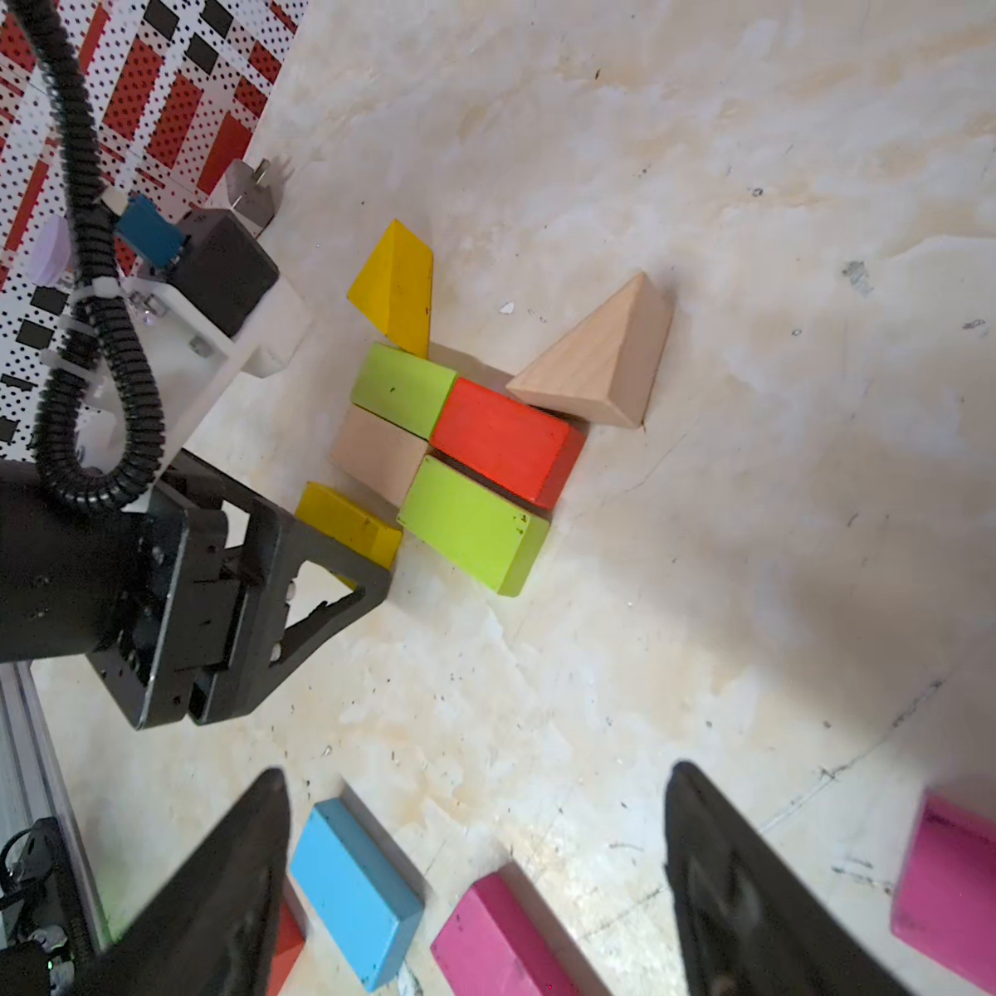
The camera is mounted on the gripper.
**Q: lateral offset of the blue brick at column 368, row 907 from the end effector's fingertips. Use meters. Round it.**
Left 0.04 m.

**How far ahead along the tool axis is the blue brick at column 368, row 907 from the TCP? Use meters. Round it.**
~0.06 m.

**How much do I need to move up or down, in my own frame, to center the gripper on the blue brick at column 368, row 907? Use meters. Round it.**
Down 0.13 m.

